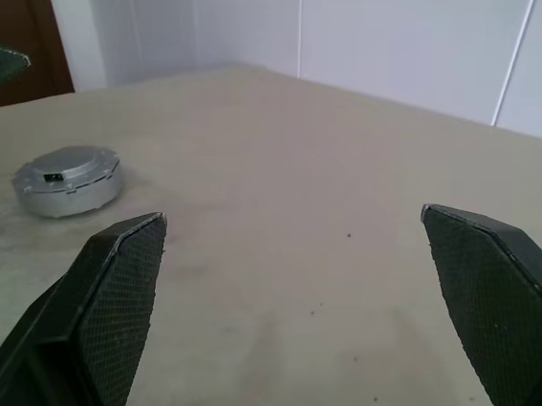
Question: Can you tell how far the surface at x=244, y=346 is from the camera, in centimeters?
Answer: 21.1 cm.

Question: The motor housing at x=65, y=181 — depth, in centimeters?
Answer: 31.6 cm.

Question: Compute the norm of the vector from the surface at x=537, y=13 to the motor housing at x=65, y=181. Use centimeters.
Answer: 55.6 cm.

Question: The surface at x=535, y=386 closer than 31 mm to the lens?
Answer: No.

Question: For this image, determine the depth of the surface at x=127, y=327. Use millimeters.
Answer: 75 mm.

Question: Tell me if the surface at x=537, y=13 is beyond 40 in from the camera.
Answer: No.

